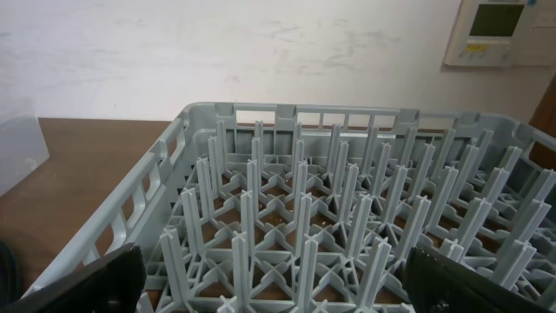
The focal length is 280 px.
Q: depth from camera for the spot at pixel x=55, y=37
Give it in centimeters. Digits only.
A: 54.4
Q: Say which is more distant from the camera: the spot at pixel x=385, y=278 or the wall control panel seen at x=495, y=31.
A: wall control panel seen at x=495, y=31
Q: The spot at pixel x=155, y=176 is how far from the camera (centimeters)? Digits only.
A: 28.7
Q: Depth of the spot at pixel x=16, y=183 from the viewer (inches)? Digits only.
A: 15.5
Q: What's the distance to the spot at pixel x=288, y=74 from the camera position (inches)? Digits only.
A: 22.0
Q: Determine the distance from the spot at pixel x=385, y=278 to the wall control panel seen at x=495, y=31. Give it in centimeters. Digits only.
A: 51.6
